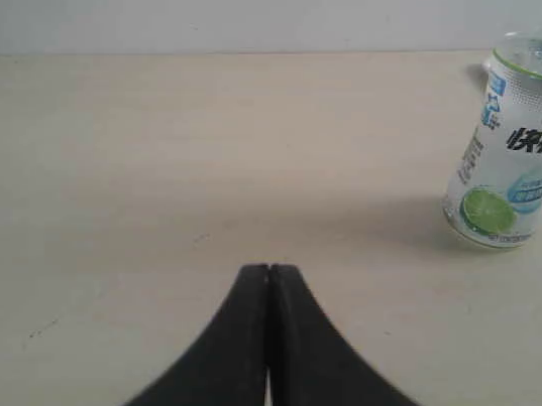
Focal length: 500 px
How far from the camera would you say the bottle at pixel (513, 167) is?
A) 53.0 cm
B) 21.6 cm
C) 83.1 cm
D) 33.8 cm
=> D
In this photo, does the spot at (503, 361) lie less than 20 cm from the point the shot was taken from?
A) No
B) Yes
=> A
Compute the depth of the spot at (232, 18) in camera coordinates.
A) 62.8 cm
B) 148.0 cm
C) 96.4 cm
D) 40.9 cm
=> A
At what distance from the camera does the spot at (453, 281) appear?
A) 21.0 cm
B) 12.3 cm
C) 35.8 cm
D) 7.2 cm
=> C
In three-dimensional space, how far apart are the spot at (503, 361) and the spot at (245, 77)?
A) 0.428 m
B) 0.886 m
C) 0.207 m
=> A
